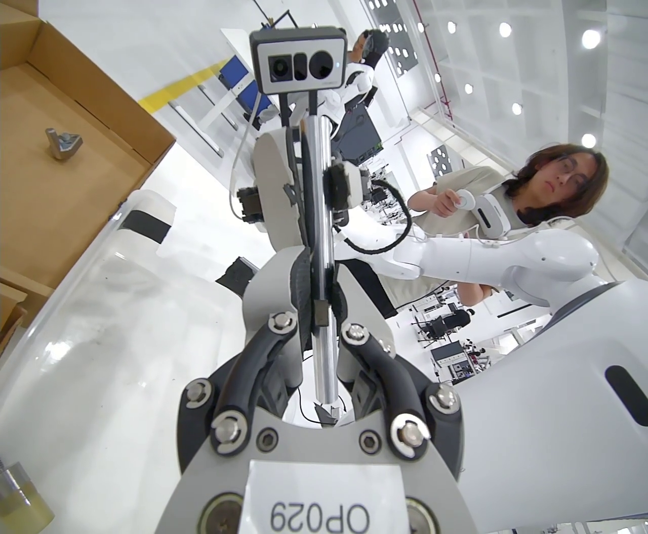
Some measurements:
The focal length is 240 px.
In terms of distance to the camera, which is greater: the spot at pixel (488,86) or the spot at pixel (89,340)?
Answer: The spot at pixel (488,86)
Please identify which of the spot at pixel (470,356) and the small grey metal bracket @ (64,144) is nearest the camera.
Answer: The small grey metal bracket @ (64,144)
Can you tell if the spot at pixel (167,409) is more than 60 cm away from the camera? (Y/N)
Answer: N
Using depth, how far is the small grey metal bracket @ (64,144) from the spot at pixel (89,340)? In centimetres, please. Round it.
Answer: 23 cm
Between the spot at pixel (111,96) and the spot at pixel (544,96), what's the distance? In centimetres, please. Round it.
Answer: 529 cm
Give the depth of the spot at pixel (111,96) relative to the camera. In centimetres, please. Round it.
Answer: 32 cm
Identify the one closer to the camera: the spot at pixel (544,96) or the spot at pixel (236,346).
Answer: The spot at pixel (236,346)
